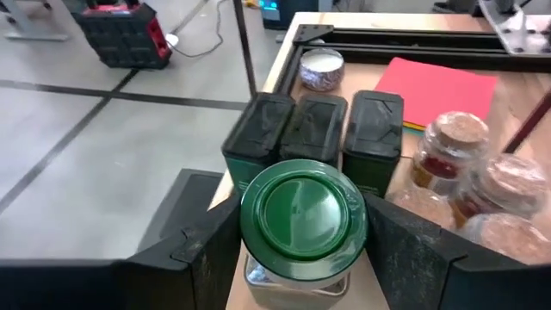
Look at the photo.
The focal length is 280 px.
Which sits in front relative to the camera, the point at column 36, row 161 or the green-lidded spice jar near column 303, row 214?

The green-lidded spice jar near column 303, row 214

I want to know how far the point at column 29, row 220 is from the camera. Give it in feet. No need to be exact. Spell it out.

Four feet

What's the depth of the point at column 100, row 85 in this frame? Give it in feet. No need to be exact. Spell it out.

Seven feet

What's the z-distance of the point at column 194, row 21 from the camera? Give it in feet. No need to be exact. Spell it out.

Nine feet

Please report the distance between the lens and the point at column 128, row 29. Give it in feet. No need to be exact. Spell it out.

Six feet

How far back from the lens is the point at column 107, row 120? Give it in feet. No need to be exact. Spell it out.

Six feet

how far away is the point at column 128, row 29 from the green-lidded spice jar near column 303, row 214
Give it in feet. No need to be exact. Spell it out.

Seven feet

Tell me how far it is between the point at column 29, row 220 and the point at column 100, row 85. Give it in feet. No need to be exact. Spell it out.

Four feet

